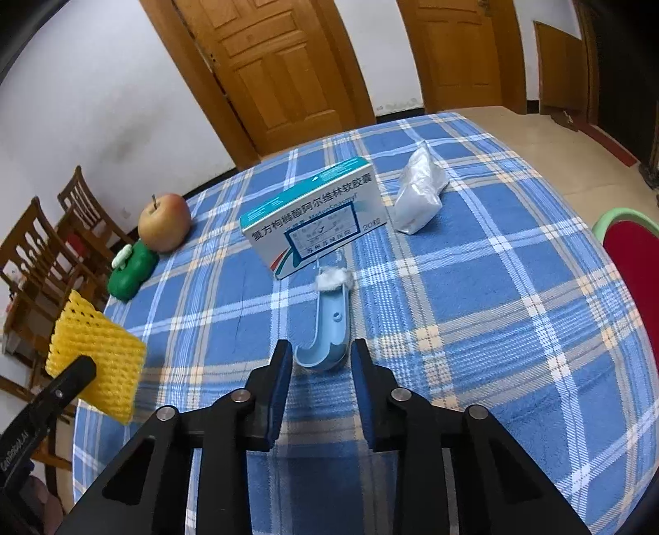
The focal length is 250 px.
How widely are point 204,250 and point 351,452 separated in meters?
0.23

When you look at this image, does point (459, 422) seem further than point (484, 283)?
No

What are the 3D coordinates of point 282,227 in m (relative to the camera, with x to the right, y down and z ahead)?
(-0.025, -0.033, 0.150)

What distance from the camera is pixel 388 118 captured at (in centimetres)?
138.1

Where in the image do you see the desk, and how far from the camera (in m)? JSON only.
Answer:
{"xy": [515, 288], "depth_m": 0.115}

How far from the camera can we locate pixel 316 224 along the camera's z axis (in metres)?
0.16

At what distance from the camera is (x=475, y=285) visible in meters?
0.13

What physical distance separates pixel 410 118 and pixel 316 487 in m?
0.39

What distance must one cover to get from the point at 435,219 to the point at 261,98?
1.83m

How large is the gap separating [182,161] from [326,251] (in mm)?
1802

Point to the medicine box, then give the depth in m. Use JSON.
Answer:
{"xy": [315, 216], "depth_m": 0.153}

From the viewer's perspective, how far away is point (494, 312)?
0.11 m

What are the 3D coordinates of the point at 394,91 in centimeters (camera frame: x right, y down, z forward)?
(44.1, -119.5, 122.7)

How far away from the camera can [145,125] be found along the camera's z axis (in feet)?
3.73

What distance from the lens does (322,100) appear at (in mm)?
1436

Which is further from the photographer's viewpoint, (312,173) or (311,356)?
(312,173)

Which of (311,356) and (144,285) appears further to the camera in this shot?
(144,285)

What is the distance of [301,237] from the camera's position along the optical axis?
0.16 metres

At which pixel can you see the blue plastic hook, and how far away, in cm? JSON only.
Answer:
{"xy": [325, 333], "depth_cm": 13.1}

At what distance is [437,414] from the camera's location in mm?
70
